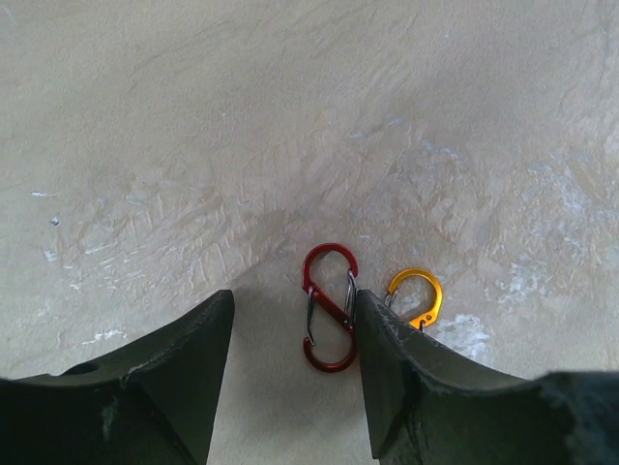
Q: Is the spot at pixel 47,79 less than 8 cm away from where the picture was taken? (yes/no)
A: no
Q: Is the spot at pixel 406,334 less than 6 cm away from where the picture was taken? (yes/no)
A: no
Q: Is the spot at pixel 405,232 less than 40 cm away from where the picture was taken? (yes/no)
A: yes
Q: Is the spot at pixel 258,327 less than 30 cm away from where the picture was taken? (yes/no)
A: yes
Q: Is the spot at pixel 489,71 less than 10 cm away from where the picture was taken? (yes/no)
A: no
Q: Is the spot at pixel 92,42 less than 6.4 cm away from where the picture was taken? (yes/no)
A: no
